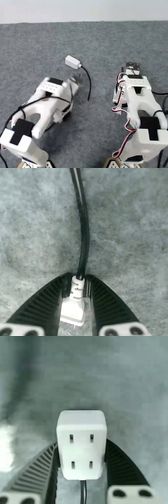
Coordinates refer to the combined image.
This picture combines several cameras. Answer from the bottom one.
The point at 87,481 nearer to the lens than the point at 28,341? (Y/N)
N.

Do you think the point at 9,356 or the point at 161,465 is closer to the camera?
The point at 9,356.

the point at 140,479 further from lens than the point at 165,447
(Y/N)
N.

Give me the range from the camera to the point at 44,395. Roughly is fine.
About 10 cm.

